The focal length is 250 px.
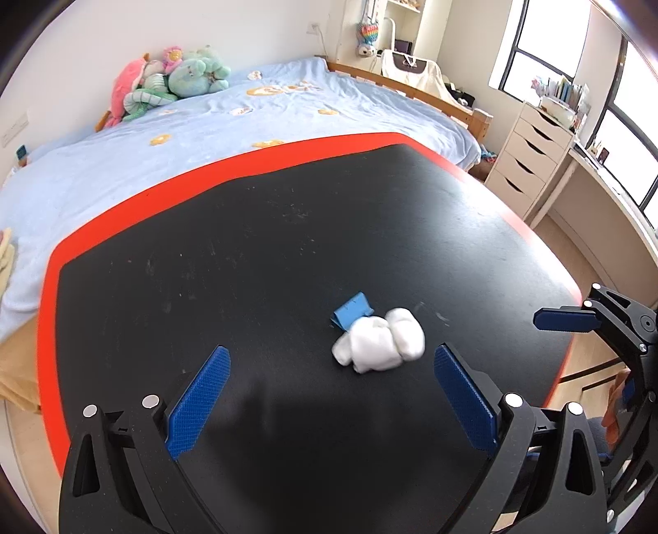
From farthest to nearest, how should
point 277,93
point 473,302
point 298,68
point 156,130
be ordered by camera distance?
1. point 298,68
2. point 277,93
3. point 156,130
4. point 473,302

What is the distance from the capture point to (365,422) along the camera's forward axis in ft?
0.542

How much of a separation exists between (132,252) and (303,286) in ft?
0.683

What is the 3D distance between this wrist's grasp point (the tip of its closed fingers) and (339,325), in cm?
7.5

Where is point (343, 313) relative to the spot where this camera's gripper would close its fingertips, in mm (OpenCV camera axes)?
(9, -7, 72)

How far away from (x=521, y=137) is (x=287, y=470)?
1.648m

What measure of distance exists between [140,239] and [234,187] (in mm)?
140

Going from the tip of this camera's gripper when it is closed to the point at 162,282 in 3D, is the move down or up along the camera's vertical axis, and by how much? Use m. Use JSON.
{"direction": "up", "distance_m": 0.031}

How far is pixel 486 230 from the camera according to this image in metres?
0.318

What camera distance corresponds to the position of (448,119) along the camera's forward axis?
736 millimetres

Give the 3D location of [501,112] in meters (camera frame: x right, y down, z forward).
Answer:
(1.351, -1.329, 1.353)

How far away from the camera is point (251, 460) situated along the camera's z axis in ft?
0.453

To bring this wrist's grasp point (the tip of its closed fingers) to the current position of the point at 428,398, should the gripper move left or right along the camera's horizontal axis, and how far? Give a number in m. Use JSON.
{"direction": "right", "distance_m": 0.078}

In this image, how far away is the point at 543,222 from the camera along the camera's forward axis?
1.302 meters

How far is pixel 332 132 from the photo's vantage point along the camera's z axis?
0.578 m

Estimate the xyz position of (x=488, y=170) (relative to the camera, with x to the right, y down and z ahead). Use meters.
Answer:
(1.059, -0.735, 1.376)

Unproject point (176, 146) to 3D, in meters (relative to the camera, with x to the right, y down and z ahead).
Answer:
(-0.397, -0.335, 0.489)

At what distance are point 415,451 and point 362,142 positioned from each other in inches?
18.62

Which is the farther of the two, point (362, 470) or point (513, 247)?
point (513, 247)

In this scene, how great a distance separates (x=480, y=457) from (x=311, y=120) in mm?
792

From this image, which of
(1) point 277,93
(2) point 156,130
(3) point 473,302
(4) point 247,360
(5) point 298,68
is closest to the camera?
(4) point 247,360

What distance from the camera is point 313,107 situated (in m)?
0.708

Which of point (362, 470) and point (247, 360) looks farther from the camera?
point (247, 360)

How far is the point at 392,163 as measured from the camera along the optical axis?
0.384 meters

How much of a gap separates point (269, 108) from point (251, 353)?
804 mm

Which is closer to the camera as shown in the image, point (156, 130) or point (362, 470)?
point (362, 470)

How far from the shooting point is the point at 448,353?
0.096 meters
